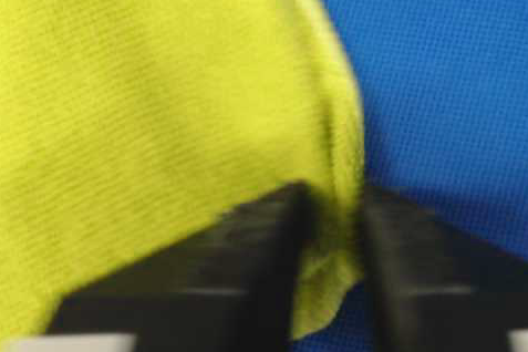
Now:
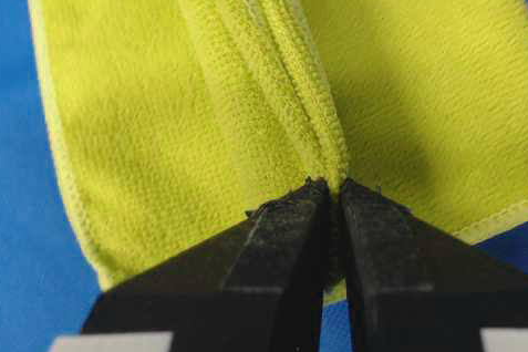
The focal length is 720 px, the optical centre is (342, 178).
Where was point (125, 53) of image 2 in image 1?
out of view
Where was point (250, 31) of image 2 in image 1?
out of view
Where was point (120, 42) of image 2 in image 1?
out of view
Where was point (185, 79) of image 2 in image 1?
out of view
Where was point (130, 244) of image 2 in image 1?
out of view
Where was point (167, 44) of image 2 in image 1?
out of view
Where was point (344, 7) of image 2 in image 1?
out of view
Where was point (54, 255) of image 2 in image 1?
out of view
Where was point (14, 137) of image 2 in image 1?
out of view
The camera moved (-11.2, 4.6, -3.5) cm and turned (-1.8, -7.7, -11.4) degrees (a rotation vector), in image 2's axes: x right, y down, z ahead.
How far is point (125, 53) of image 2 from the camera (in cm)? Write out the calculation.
Match in image 1: out of view, so can't triangulate
Estimated depth ≈ 18.7 cm
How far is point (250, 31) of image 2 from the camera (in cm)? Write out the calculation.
Match in image 1: out of view, so can't triangulate
Estimated depth ≈ 17.3 cm
